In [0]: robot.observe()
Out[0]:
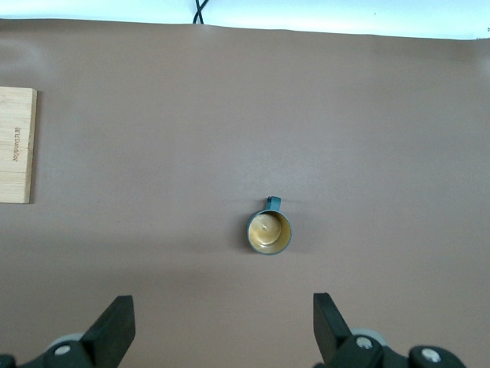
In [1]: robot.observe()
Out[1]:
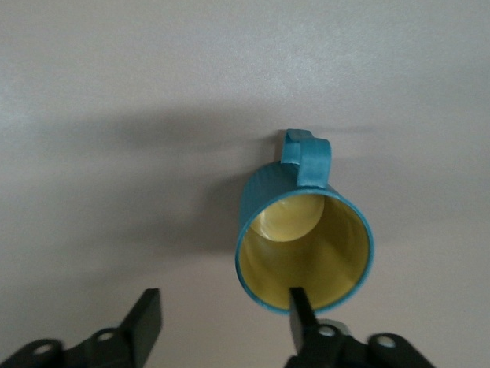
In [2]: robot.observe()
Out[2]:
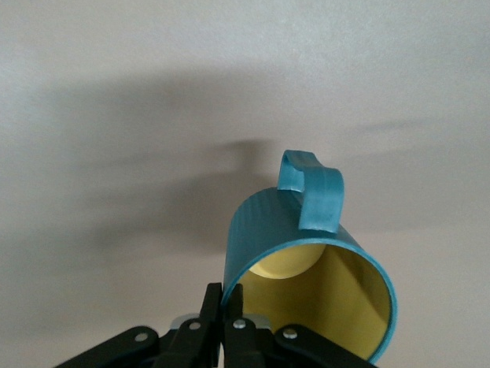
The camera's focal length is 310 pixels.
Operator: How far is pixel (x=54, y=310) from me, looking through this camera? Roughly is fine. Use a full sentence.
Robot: In this image, the depth of pixel (x=54, y=310) is roughly 32 centimeters.
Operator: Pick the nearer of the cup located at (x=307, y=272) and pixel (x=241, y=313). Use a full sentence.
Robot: Between the cup located at (x=307, y=272) and pixel (x=241, y=313), the one more in the foreground is pixel (x=241, y=313).
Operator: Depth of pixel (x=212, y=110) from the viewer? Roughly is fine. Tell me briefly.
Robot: Pixel (x=212, y=110) is at a depth of 25 centimeters.
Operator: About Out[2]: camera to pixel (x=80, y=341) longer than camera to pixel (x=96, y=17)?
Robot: Yep
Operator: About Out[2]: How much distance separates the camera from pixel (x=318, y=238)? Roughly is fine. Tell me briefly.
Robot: Pixel (x=318, y=238) has a depth from the camera of 13 centimeters.
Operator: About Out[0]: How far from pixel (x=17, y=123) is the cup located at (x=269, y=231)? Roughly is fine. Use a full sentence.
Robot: Measured in 3D, the distance from the cup located at (x=269, y=231) to pixel (x=17, y=123) is 56 centimeters.
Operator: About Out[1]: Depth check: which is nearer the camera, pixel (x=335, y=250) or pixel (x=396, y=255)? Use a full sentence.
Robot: Between pixel (x=335, y=250) and pixel (x=396, y=255), the lens is nearest to pixel (x=335, y=250).
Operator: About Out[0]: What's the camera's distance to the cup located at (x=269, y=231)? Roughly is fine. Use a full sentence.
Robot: The camera is separated from the cup located at (x=269, y=231) by 64 centimeters.
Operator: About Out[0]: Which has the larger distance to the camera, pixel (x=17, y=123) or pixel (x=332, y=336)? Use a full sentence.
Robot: Out of pixel (x=17, y=123) and pixel (x=332, y=336), the one further from the camera is pixel (x=17, y=123).
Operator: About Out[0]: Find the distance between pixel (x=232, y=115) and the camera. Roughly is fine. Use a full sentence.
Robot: The estimated depth of pixel (x=232, y=115) from the camera is 66 centimeters.
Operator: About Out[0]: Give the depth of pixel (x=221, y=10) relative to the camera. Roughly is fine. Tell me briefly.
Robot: The range from the camera to pixel (x=221, y=10) is 66 centimeters.
